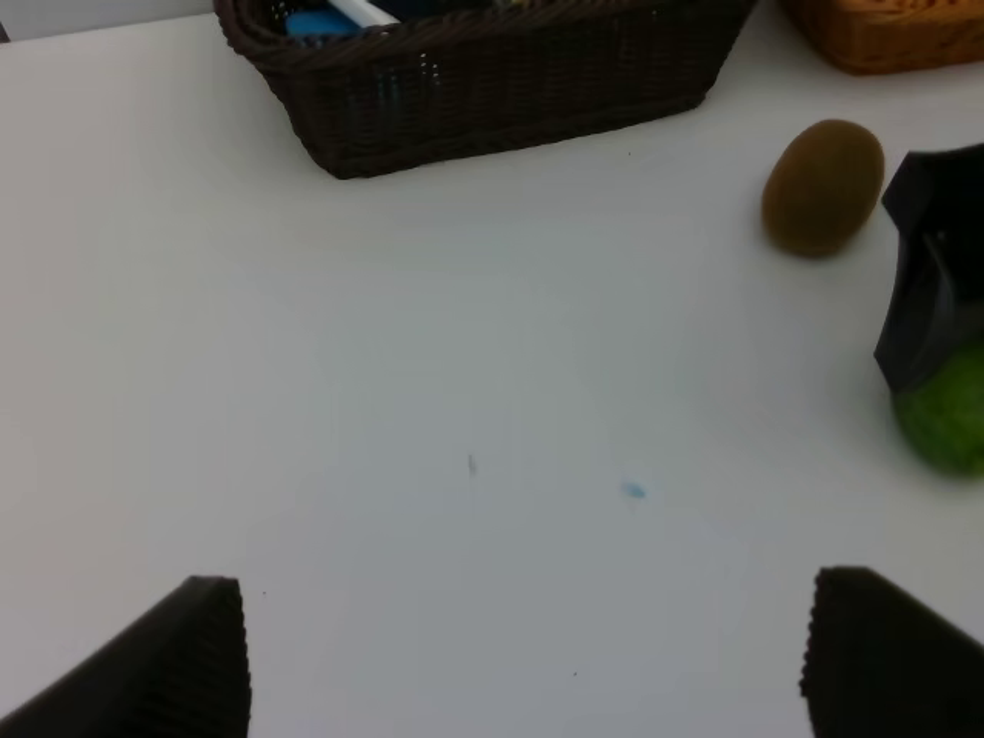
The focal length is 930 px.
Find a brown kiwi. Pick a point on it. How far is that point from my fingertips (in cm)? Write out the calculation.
Where the fingertips would meet: pixel (525, 600), depth ≈ 12.4 cm
Brown kiwi: pixel (823, 185), depth ≈ 46.5 cm
Ahead = object depth − fingertip depth = 46.5 − 12.4 = 34.1 cm
Right of the fingertips ≈ 15.6 cm
Down from the fingertips ≈ -12.3 cm
Straight-line distance = √(ahead² + right² + down²) = √(34.1² + 15.6² + (-12.3)²) = 39.5 cm
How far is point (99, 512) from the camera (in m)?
0.40
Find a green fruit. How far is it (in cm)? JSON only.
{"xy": [946, 426], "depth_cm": 38.2}
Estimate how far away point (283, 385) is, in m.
0.44
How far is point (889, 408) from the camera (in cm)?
43.8
